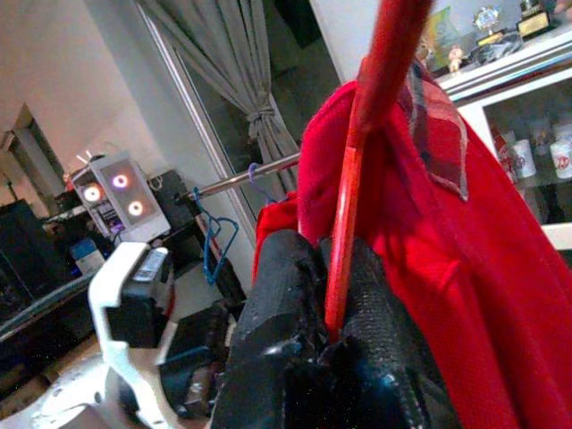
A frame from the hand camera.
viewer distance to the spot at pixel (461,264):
3.9 in
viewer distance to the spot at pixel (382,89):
2.5 in
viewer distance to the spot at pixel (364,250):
3.3 in
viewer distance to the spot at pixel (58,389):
8.4 in
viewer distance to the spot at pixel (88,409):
7.9 in
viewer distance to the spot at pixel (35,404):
8.6 in
